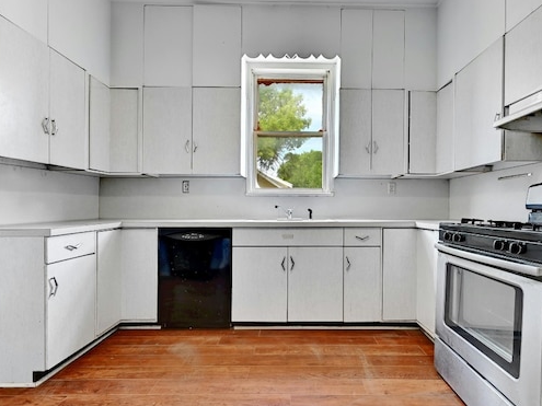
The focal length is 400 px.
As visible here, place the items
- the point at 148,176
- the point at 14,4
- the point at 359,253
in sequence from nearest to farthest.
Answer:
the point at 14,4 < the point at 359,253 < the point at 148,176

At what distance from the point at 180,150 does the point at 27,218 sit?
1.23 meters

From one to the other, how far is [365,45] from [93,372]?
3247 millimetres

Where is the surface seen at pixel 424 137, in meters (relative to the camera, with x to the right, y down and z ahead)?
(1.33, -0.57, 3.42)

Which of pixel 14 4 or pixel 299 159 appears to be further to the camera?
pixel 299 159

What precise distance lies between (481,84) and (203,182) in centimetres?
240

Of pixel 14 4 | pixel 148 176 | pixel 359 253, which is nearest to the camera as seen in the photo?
pixel 14 4

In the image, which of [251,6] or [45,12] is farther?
[251,6]

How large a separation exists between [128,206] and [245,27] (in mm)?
1926

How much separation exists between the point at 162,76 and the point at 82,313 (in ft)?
6.71

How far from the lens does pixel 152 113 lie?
3.52m

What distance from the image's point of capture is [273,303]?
3167mm

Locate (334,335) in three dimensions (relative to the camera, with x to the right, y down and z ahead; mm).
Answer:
(489, 1017, 3032)

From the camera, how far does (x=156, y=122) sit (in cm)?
351

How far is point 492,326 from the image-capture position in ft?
5.76

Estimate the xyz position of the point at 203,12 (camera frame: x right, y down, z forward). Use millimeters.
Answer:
(-584, -1655, 3569)

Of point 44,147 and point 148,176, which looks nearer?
point 44,147

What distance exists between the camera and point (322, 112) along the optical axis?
374cm

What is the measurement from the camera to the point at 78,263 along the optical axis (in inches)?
103

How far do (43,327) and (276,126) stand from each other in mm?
2432

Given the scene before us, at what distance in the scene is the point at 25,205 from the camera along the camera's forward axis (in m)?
2.84

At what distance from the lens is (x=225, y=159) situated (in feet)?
11.5

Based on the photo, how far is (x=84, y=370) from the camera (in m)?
2.46
